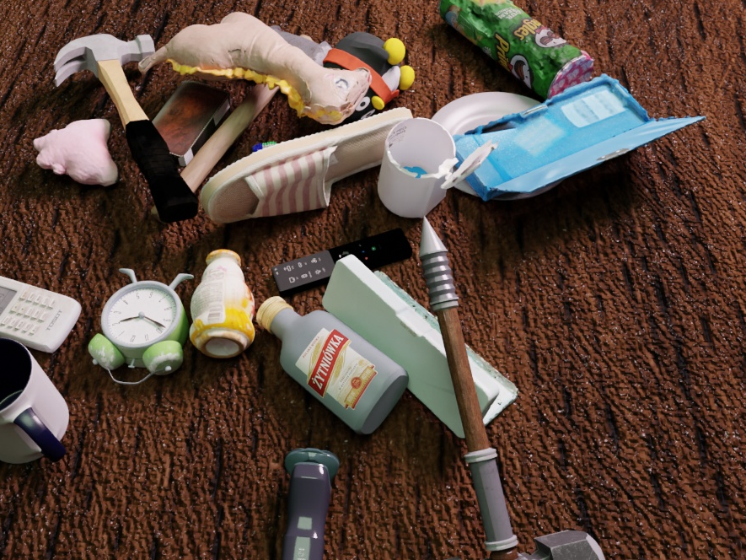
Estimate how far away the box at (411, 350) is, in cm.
74.6
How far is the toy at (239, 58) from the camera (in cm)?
89.5
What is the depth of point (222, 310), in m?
0.744
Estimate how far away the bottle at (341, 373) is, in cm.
73.5
